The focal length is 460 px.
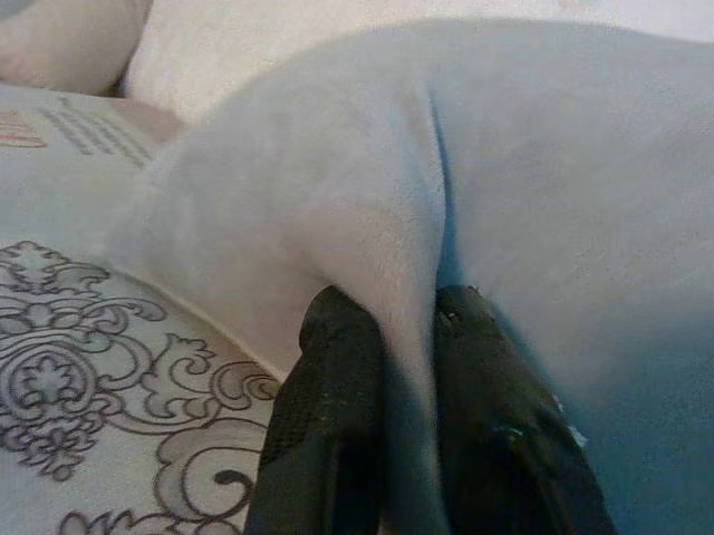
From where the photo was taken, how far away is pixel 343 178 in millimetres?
100

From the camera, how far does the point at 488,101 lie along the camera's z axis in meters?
0.116

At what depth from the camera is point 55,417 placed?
0.119m

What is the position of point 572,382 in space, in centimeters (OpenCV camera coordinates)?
(3.7, 2.0, 8.1)

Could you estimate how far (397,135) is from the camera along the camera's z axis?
4.15 inches

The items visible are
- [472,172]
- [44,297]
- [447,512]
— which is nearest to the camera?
[447,512]

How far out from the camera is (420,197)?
0.092m

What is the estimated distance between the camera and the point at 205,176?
0.146 metres

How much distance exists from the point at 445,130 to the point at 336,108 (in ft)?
0.097

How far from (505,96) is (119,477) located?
134 millimetres

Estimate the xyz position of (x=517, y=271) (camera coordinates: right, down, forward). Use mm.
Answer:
(32, 0, 94)

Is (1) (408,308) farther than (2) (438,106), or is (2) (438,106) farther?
(2) (438,106)

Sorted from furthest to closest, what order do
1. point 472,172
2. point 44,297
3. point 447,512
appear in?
1. point 44,297
2. point 472,172
3. point 447,512

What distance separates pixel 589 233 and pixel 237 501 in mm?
100

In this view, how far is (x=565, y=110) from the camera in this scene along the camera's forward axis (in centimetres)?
11.0

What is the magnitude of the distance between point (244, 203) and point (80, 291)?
0.082 m

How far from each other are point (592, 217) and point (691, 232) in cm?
1.7

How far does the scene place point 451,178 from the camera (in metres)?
0.104

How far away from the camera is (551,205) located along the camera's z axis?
0.100 meters

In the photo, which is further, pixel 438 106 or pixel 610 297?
pixel 438 106

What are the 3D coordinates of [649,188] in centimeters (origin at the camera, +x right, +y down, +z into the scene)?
(5.9, -1.7, 9.4)

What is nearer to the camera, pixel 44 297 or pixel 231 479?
pixel 231 479

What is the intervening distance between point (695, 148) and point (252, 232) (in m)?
0.103
